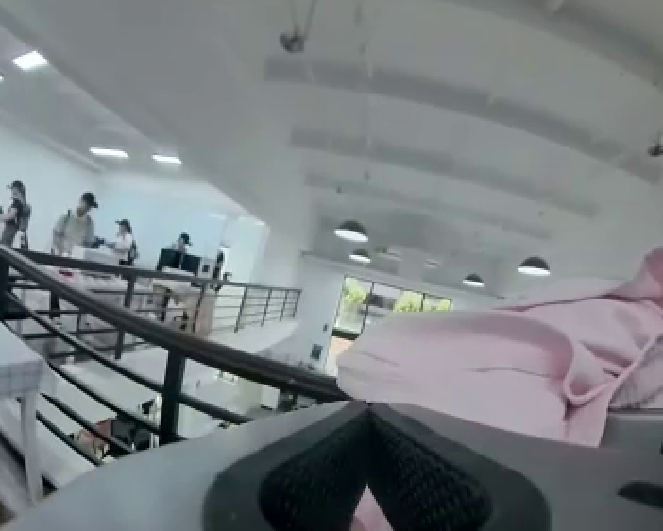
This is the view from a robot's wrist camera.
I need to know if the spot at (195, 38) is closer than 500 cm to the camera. Yes
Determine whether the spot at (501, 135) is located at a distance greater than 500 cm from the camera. No
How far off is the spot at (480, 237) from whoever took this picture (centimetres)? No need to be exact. The depth of the spot at (480, 237) is 591 cm.
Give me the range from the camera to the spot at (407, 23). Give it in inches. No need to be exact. The spot at (407, 23) has a depth from the camera of 83 in.
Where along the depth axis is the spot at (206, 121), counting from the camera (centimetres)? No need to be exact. The z-distance from the camera to the spot at (206, 121) is 278 cm.
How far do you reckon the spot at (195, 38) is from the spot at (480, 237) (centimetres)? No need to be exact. Measured point to point, the spot at (195, 38) and the spot at (480, 237) are 619 cm apart.
